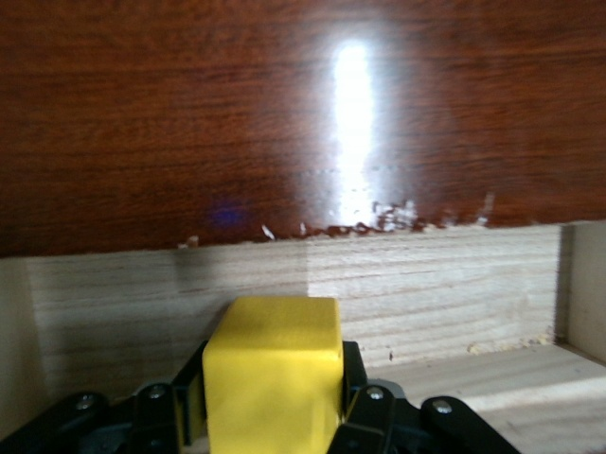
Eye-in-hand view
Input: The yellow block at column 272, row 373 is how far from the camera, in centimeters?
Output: About 12.6 cm
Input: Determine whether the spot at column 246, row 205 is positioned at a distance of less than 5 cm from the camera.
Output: No
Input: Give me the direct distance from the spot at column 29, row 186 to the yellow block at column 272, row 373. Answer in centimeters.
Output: About 9.1 cm
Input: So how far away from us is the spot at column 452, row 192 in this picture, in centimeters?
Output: About 11.1 cm
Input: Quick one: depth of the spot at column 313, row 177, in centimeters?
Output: About 10.4 cm
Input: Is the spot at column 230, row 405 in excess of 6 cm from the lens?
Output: Yes
